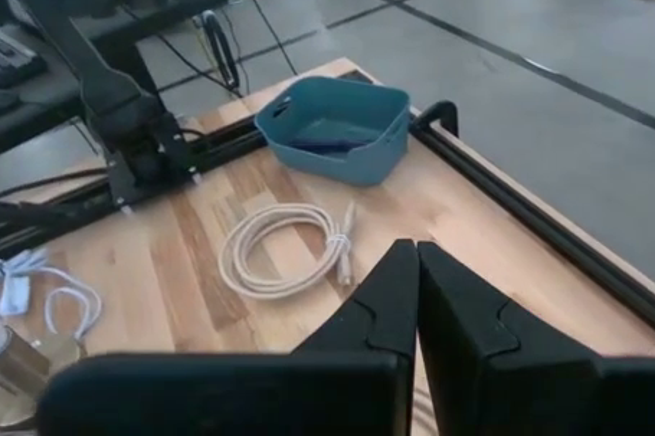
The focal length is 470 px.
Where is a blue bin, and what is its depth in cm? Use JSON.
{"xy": [336, 134], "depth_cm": 72.8}
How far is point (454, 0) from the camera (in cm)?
340.7
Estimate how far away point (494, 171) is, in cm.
61.0
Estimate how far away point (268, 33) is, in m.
3.431
